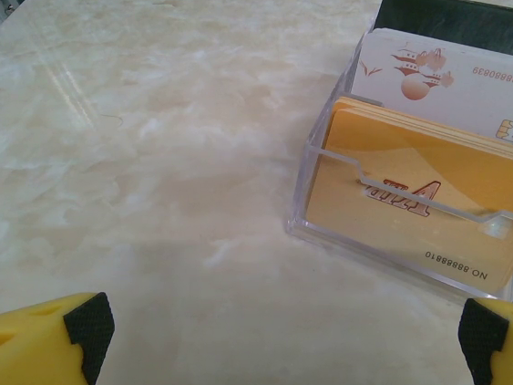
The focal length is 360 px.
Your fingertips get to the gold VIP card at (x=479, y=175) if you move the hand 7.5 cm right, 1.4 cm up and 5.6 cm forward.
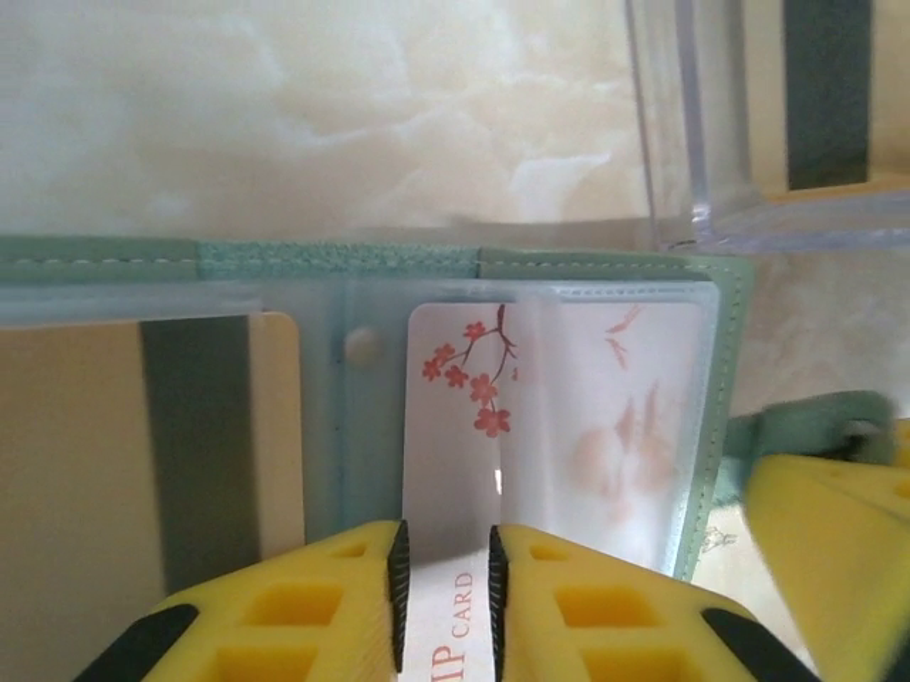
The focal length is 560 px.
Your fingertips get to the blossom-printed card at (x=555, y=411) if you move the hand 1.8 cm right, 2.0 cm up and 1.2 cm forward.
